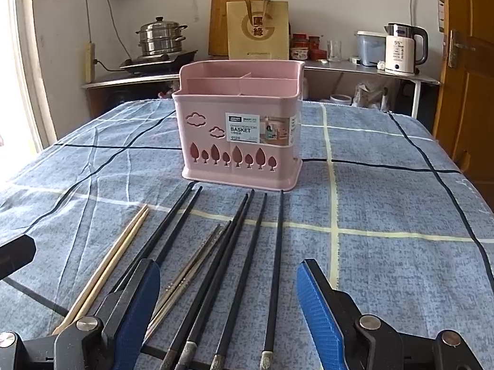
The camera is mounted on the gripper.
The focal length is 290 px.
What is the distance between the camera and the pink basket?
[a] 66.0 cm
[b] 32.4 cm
b
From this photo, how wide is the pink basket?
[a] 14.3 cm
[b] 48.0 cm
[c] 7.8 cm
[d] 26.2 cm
a
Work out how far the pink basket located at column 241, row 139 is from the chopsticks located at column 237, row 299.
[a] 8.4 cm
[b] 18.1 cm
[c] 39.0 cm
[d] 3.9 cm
b
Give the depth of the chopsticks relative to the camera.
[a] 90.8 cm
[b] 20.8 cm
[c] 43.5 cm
b
